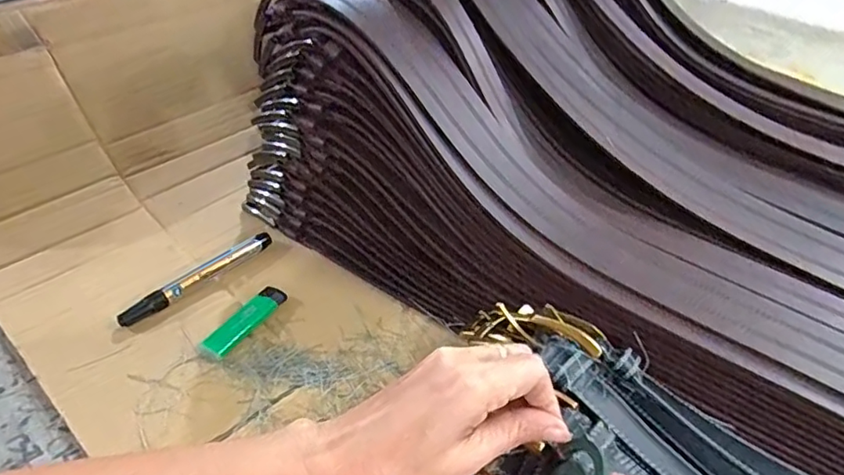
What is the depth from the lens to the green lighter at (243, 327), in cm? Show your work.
Edges: (206, 355), (281, 290)
Physical span parallel to the image plane ≈ 8.2 cm
Apparent span = √((281 − 206)² + (355 − 290)²) = 99 px
Focal length ≈ 560 px
Depth = focal length × physical span / apparent span = 560 × 8.2 / 99 = 46.4 cm
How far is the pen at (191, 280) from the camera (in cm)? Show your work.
Edges: (118, 323), (271, 236)
Physical span parallel to the image plane ≈ 15.4 cm
Apparent span = √((271 − 118)² + (323 − 236)²) = 176 px
Depth = focal length × physical span / apparent span = 560 × 15.4 / 176 = 49.0 cm
